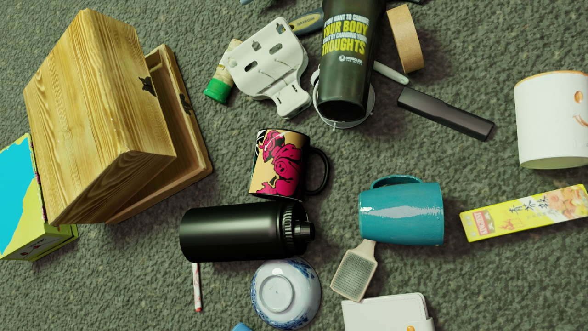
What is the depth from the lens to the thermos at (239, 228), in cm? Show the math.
Opposite edges: (179, 236), (314, 227)
Real size parallel to the image plane ≈ 20.4 cm
Size in pixels = √((314 - 179)² + (236 - 227)²) = 135 px
Focal length ≈ 420 px
Depth = focal length × real size / size in pixels = 420 × 20.4 / 135 = 63.5 cm
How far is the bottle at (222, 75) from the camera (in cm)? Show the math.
Opposite edges: (242, 41), (212, 99)
Real size parallel to the image plane ≈ 11.4 cm
Size in pixels = √((242 - 212)² + (99 - 41)²) = 65 px
Depth = focal length × real size / size in pixels = 420 × 11.4 / 65 = 73.7 cm
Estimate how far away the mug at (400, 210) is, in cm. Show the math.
Opposite edges: (358, 210), (443, 210)
Real size parallel to the image plane ≈ 11.5 cm
Size in pixels = 443 - 358 = 85 px
Depth = focal length × real size / size in pixels = 420 × 11.5 / 85 = 56.8 cm
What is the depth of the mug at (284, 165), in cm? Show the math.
Opposite edges: (252, 166), (330, 166)
Real size parallel to the image plane ≈ 11.8 cm
Size in pixels = 330 - 252 = 78 px
Depth = focal length × real size / size in pixels = 420 × 11.8 / 78 = 63.5 cm
